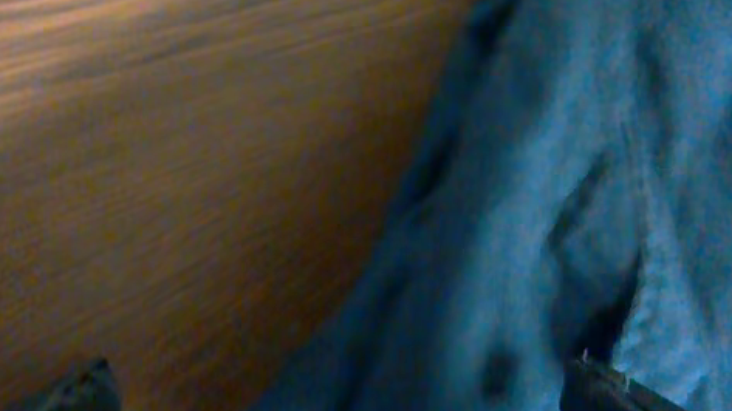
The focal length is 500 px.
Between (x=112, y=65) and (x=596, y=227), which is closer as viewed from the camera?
(x=112, y=65)

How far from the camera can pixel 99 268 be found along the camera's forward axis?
10.0 centimetres

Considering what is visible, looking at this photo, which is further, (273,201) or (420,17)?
(420,17)

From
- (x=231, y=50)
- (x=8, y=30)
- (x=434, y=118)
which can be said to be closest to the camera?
(x=8, y=30)

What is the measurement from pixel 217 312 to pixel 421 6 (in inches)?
4.67

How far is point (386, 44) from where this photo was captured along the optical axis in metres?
0.156

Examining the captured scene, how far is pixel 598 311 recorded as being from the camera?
0.411ft

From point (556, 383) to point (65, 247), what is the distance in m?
0.110

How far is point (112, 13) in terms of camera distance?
0.107 meters

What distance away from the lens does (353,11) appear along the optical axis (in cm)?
15.0

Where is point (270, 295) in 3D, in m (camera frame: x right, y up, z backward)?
(-0.024, -0.022, -0.122)

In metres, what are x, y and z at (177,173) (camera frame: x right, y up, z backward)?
(-0.043, 0.007, -0.112)

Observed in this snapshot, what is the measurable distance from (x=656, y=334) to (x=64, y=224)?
0.138 meters

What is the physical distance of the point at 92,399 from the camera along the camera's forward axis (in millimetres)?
85

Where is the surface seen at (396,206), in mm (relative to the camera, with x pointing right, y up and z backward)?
(9, 0, -151)

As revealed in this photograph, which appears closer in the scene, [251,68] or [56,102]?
[56,102]

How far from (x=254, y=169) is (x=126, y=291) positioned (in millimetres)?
41

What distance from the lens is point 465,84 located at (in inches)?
6.69

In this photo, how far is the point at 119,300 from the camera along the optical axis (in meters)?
0.101

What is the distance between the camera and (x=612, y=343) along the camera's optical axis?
0.400ft

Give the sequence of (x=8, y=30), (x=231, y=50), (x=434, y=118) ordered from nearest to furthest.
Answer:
(x=8, y=30) → (x=231, y=50) → (x=434, y=118)

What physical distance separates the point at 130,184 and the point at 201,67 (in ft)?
0.110

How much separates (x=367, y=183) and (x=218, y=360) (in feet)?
0.205
